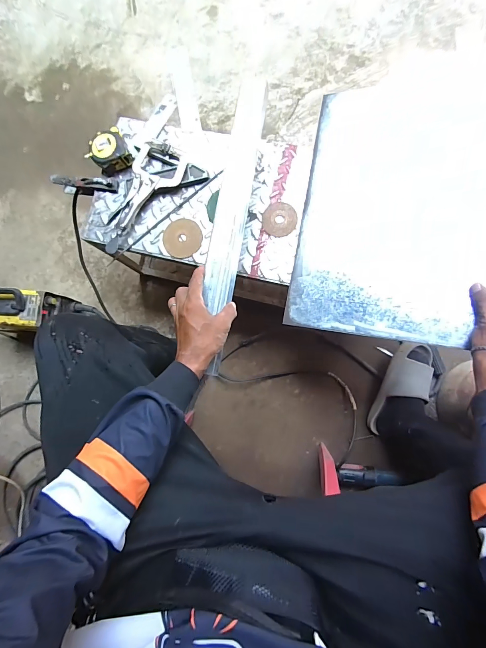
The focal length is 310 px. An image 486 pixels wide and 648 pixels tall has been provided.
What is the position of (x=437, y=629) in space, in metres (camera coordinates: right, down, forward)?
(0.200, 0.314, 0.316)

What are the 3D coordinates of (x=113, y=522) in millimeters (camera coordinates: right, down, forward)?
(-140, 215, 334)

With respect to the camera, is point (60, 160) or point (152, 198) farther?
point (60, 160)

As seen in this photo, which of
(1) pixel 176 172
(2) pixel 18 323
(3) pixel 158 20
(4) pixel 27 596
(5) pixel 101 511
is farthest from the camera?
(3) pixel 158 20

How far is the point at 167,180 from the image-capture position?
2.138 feet

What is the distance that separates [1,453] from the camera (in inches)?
37.24

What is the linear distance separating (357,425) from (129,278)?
2.692 ft

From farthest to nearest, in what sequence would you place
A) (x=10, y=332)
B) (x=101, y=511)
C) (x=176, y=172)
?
(x=10, y=332) → (x=176, y=172) → (x=101, y=511)

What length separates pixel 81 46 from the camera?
1100mm

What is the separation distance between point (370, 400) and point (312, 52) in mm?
1103

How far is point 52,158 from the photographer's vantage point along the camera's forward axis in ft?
3.532

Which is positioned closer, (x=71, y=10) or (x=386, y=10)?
(x=386, y=10)

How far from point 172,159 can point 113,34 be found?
88.0 centimetres

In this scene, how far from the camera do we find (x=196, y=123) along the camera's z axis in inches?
27.18

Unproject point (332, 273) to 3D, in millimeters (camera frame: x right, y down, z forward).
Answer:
(171, -96, 589)

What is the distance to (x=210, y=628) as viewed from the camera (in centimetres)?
28.1

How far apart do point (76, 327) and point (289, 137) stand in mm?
901

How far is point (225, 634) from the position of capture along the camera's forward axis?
0.279 metres

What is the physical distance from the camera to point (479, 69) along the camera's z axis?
37.56 inches

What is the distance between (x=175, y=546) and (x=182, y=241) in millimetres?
532

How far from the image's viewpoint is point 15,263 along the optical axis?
40.71 inches

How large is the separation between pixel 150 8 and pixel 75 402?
4.535ft

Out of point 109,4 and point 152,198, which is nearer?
point 152,198
